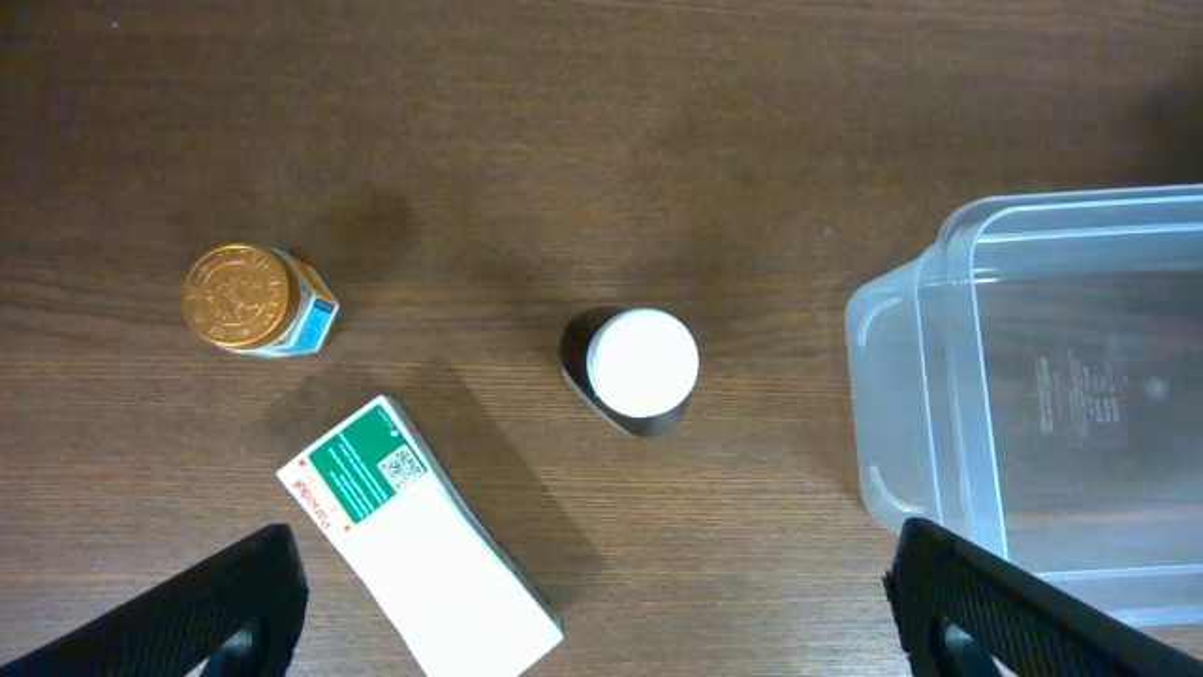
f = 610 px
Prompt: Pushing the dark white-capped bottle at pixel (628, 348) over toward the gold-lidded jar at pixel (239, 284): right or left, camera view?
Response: Left

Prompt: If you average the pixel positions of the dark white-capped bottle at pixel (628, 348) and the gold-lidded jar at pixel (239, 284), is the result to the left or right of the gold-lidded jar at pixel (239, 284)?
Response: Right

